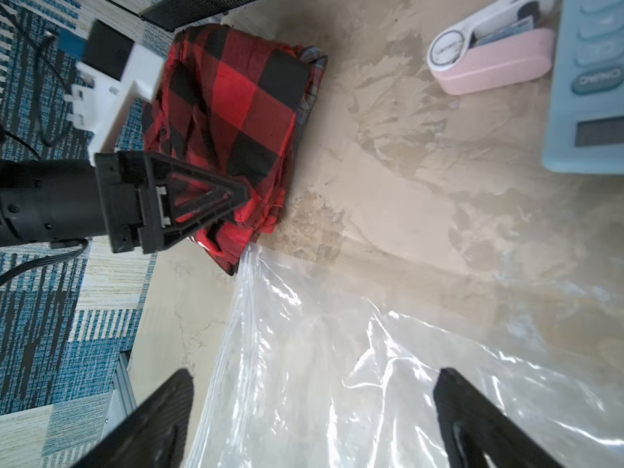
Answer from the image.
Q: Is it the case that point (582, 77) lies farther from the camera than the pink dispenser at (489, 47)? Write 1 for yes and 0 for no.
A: 0
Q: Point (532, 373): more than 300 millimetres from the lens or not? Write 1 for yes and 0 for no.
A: 0
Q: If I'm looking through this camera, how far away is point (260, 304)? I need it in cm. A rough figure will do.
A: 32 centimetres
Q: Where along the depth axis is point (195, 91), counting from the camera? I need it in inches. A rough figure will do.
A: 12 inches
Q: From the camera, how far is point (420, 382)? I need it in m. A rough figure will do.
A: 0.19 metres
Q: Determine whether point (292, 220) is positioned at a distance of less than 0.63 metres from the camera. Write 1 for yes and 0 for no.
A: 1
